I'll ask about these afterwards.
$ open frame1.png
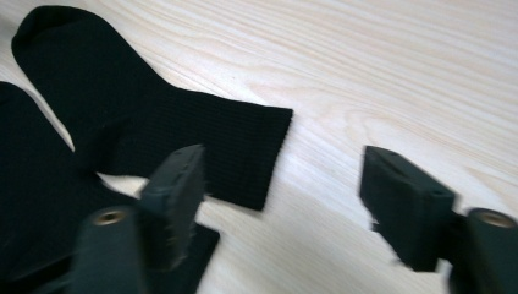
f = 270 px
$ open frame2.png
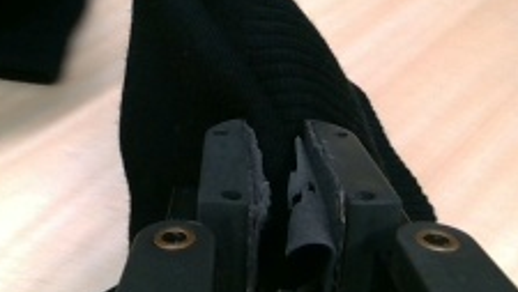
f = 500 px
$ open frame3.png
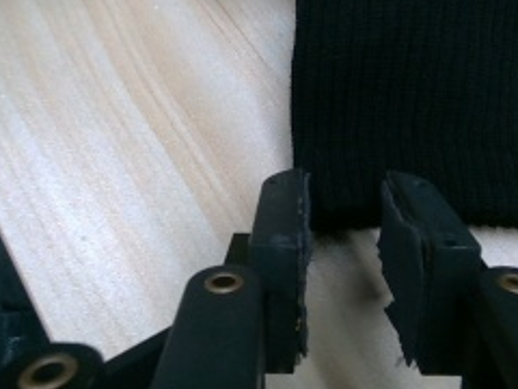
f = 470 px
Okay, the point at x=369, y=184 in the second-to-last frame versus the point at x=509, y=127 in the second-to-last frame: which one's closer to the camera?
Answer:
The point at x=369, y=184 in the second-to-last frame
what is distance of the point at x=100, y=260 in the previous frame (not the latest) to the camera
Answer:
Around 16.6 cm
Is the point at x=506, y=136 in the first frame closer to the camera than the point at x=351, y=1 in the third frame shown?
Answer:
No
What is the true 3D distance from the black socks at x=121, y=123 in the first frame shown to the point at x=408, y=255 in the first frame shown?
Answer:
Around 19.7 cm
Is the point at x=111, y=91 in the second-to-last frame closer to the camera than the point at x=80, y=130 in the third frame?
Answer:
No
